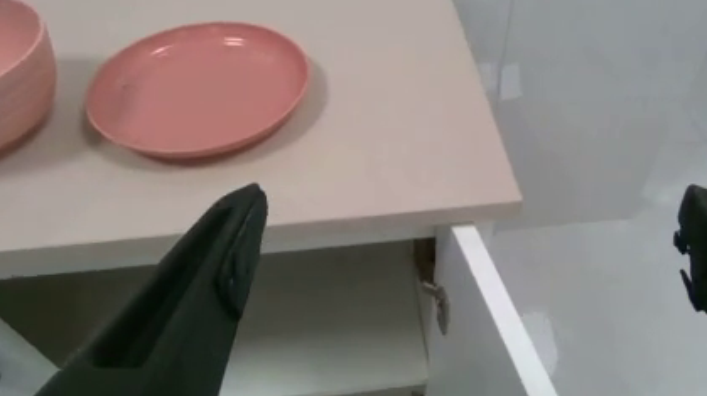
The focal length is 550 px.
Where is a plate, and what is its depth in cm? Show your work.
Position in the image: (196, 91)
Edges: (90, 90), (304, 90)
Size in pixels = 304 - 90 = 214 px
Real size: about 15.7 cm
Distance from the camera = focal length * real size / size in pixels = 550 * 15.7 / 214 = 40.4 cm
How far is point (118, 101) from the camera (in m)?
0.405
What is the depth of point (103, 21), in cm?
47.5
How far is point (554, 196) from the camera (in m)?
1.275
